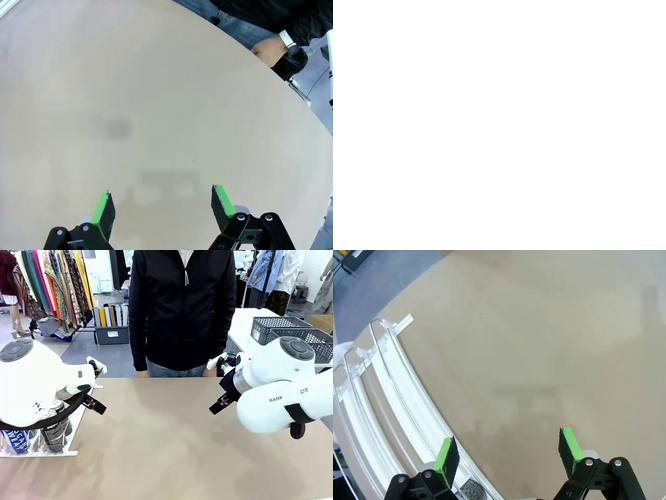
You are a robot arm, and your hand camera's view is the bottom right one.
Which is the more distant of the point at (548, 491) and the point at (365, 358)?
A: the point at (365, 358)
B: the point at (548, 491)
A
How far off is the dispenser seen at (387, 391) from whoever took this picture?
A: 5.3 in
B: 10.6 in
B
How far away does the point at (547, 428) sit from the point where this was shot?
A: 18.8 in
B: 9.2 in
B
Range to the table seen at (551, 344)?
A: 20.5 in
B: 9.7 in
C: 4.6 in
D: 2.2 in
B
